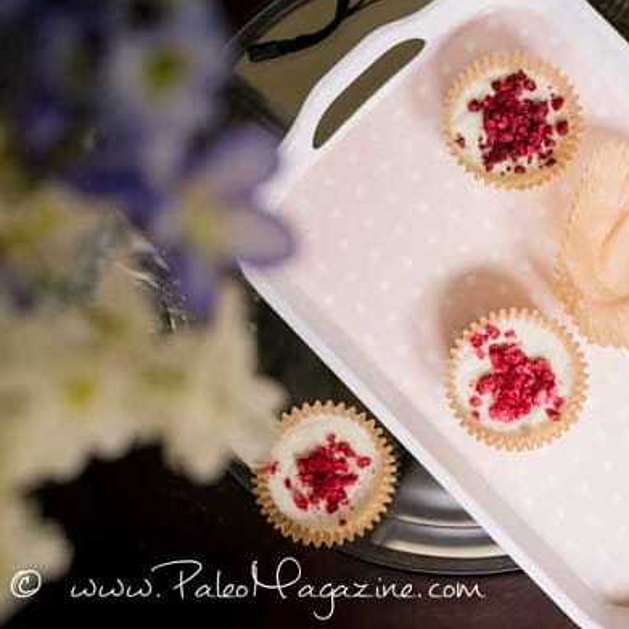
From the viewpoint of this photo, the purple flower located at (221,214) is 0.58 metres away.
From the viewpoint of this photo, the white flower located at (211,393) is 0.58 metres away.
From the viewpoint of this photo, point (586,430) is 0.94 metres away.
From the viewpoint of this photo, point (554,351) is 0.92 metres away.
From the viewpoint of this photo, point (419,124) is 0.94 metres away.
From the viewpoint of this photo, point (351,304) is 0.93 metres away.
